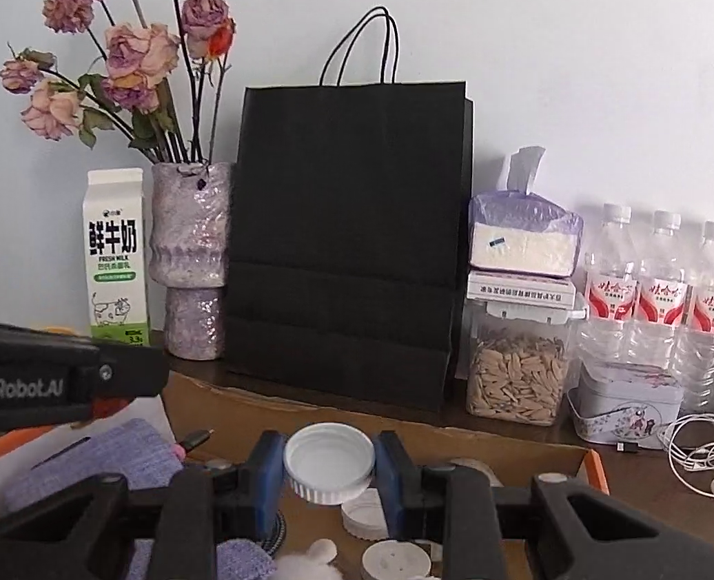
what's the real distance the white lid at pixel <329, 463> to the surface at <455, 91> roughly 16.0 inches
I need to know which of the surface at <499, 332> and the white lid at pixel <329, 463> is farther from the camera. the surface at <499, 332>
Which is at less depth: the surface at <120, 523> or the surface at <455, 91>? the surface at <120, 523>
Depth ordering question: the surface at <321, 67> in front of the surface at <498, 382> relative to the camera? no
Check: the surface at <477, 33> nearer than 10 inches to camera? no
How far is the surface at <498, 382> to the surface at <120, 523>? roughly 17.7 inches
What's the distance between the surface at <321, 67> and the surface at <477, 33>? roughly 7.9 inches
